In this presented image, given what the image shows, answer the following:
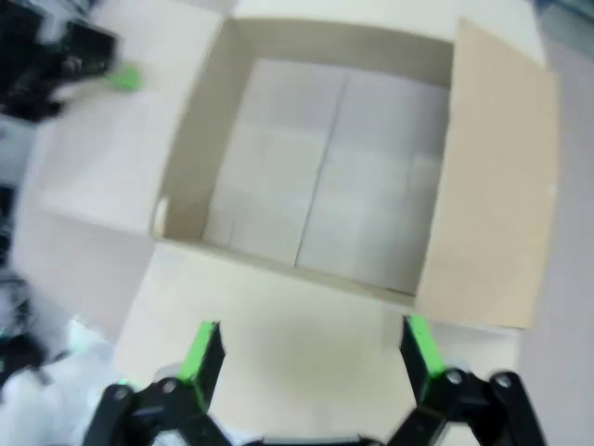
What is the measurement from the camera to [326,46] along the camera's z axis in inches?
13.34

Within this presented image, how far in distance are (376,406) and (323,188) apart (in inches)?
9.25

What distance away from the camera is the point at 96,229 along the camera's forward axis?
1.468ft

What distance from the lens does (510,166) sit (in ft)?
0.711

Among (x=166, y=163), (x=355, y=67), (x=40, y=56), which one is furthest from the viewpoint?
(x=355, y=67)

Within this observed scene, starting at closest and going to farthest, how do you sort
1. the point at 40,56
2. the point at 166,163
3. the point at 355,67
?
the point at 40,56, the point at 166,163, the point at 355,67

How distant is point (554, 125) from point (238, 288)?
1.035 feet

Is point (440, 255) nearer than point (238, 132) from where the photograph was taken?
Yes

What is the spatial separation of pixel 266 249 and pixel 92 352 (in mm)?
471

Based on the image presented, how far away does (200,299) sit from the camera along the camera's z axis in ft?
0.934

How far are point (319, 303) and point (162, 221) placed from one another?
0.546 feet

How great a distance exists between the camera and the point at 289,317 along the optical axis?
0.267m

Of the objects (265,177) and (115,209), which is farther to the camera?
(265,177)

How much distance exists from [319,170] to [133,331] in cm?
26.0

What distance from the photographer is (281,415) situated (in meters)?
0.235

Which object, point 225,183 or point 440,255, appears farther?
point 225,183

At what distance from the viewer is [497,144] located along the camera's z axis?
215mm

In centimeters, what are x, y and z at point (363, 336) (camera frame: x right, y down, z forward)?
(5.2, 8.4, 25.2)

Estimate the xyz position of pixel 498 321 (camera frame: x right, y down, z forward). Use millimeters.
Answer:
(152, 69, 216)

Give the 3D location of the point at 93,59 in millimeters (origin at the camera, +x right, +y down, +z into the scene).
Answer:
(-168, -141, 214)

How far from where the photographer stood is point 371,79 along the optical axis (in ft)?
1.209

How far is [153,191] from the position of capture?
0.303 metres

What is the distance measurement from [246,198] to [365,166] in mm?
143
